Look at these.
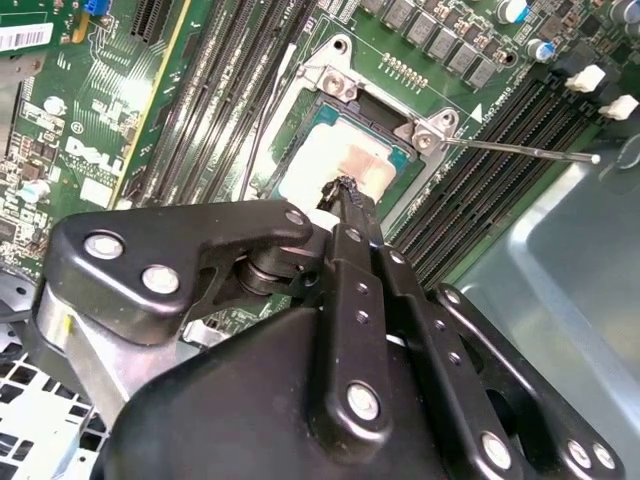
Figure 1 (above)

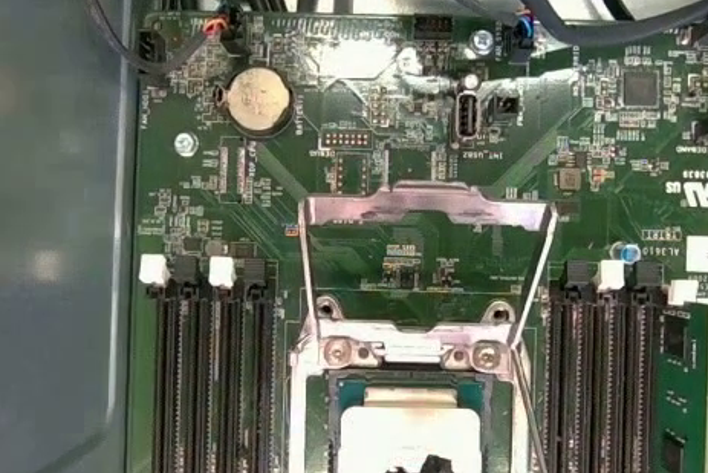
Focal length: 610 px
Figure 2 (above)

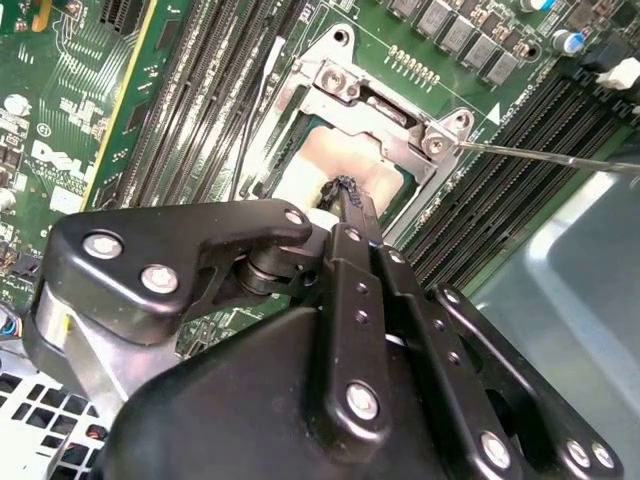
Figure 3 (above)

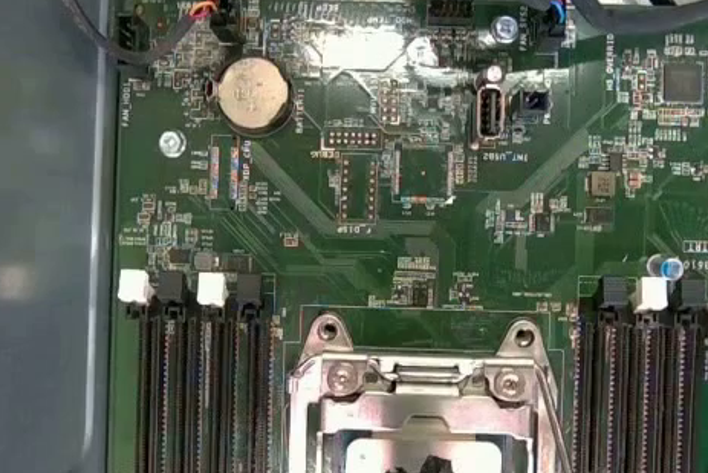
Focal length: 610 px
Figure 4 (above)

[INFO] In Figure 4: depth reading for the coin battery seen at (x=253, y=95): 169 millimeters
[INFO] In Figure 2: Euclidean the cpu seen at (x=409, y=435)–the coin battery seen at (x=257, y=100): 115 millimeters
